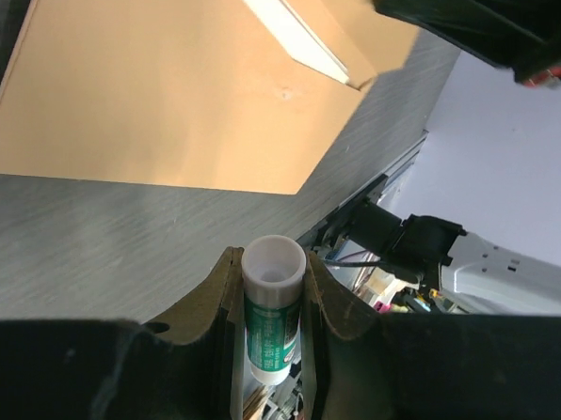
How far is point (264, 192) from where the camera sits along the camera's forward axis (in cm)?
25.9

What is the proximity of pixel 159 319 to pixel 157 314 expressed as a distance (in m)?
0.182

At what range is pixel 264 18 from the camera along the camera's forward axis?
0.527 feet

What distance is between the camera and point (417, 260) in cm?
45.7

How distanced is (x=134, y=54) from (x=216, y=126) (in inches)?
2.23

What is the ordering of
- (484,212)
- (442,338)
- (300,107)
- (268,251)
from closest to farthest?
(442,338) → (268,251) → (300,107) → (484,212)

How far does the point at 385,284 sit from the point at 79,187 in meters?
1.137

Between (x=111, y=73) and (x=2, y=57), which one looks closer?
(x=2, y=57)

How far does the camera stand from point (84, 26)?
11.2 cm

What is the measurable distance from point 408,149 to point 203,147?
1.801 ft

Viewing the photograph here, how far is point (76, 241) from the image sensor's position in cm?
15.6

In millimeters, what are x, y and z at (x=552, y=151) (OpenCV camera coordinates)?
(455, -97, 610)

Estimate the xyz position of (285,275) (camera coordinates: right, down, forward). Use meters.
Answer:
(0.002, 0.020, 0.112)

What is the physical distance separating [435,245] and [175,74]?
1.297 ft

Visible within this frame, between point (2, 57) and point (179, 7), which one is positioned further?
point (179, 7)

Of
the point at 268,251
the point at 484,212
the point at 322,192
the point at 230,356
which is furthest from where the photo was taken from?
the point at 484,212

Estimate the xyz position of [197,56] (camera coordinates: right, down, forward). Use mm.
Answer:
(-34, -62, 148)

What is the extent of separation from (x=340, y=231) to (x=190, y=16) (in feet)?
1.262

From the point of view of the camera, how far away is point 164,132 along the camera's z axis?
159 mm

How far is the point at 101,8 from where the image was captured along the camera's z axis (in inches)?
4.46

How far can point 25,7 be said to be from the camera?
9.9cm

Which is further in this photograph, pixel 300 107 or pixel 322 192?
pixel 322 192

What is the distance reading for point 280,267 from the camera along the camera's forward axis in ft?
0.372
